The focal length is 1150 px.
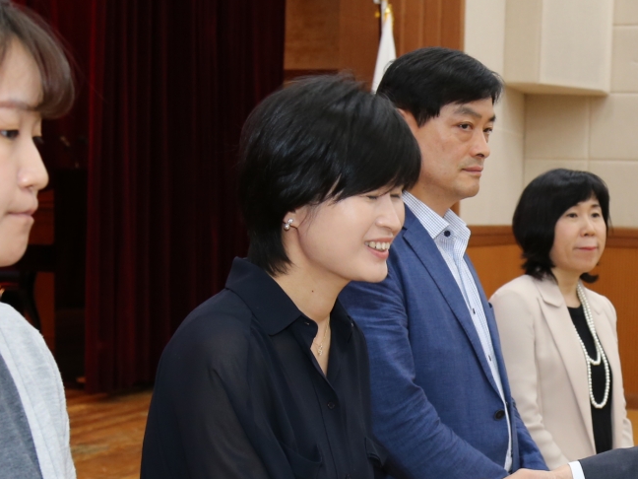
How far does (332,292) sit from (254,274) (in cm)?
13

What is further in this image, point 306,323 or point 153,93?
point 153,93

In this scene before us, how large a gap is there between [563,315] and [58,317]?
5.99 m

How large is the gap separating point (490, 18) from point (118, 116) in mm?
2613

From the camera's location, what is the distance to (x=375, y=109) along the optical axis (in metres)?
1.80

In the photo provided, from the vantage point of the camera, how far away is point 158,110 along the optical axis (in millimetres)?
8417

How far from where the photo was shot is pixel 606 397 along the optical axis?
3017mm

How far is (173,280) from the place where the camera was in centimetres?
876

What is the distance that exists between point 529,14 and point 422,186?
17.1 ft

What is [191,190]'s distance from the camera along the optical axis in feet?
28.7

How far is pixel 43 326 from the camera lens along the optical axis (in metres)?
8.55

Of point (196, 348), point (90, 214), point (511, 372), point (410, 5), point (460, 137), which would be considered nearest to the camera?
point (196, 348)

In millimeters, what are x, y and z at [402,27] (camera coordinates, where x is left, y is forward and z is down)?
(-431, 5939, -1079)

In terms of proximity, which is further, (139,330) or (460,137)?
(139,330)

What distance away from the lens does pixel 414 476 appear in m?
2.13

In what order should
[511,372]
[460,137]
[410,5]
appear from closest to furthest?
[460,137] < [511,372] < [410,5]

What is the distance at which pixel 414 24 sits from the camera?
235 inches

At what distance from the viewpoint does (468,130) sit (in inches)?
94.2

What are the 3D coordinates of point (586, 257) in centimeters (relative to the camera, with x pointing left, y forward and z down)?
(-72, 305, 5)

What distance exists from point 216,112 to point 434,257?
22.1 ft

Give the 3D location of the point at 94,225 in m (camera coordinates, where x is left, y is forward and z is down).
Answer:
(1.50, 8.09, -0.09)

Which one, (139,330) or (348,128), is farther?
(139,330)

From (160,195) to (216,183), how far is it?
0.54 meters
